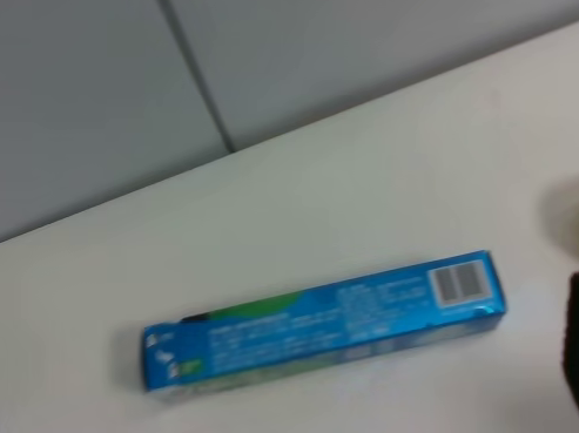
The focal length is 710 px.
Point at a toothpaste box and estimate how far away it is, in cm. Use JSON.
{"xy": [322, 318], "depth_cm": 45.3}
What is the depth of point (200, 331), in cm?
46.3
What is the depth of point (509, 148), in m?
0.54
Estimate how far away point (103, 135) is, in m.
0.50
